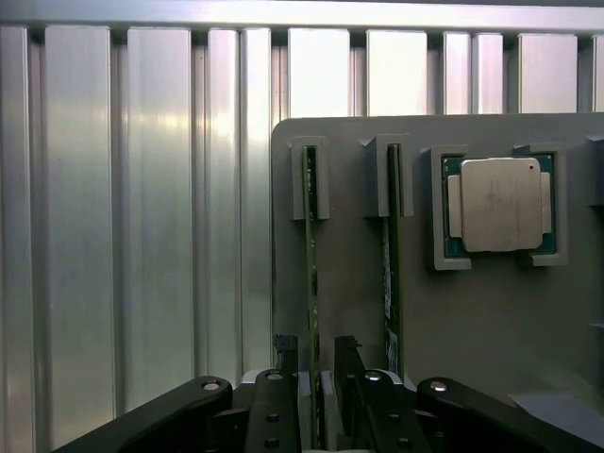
Input: Estimate the distance between the camera and the spot at pixel (471, 196). [millimetres] Return JSON.
Output: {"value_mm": 169}
Input: I'd like the distance from the camera to the spot at pixel (216, 77). [millimetres] Return JSON.
Output: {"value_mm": 185}
Input: At what distance from the camera does the spot at pixel (237, 21) appear, in millimetres? Return JSON.
Output: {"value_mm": 185}
Input: Report the depth value at the spot at pixel (170, 103). [millimetres] Return JSON.
Output: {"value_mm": 184}
Input: If you stretched a string from the spot at pixel (471, 196) straight to the spot at pixel (590, 334), how long would it be, in millimetres? Return JSON.
Output: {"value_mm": 99}
Input: The spot at pixel (590, 334) — depth, in millimetres? Return JSON.
Output: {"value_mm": 187}
Input: Please tell me the depth of the spot at pixel (147, 73) as seen from the camera. [millimetres] Return JSON.
Output: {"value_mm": 183}
